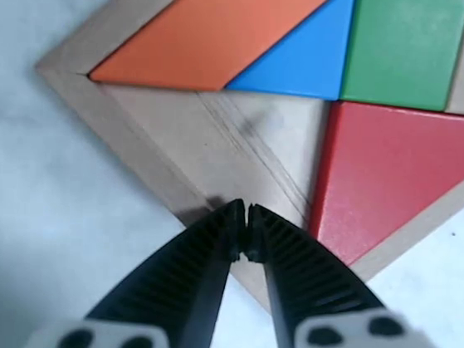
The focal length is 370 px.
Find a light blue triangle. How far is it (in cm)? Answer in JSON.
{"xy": [304, 65], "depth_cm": 11.8}
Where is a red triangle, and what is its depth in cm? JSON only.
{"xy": [391, 160], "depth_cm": 13.2}
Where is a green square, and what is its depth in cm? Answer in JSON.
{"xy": [407, 30], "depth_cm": 12.1}
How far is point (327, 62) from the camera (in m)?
0.119
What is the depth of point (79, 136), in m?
0.114
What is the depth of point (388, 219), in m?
0.138
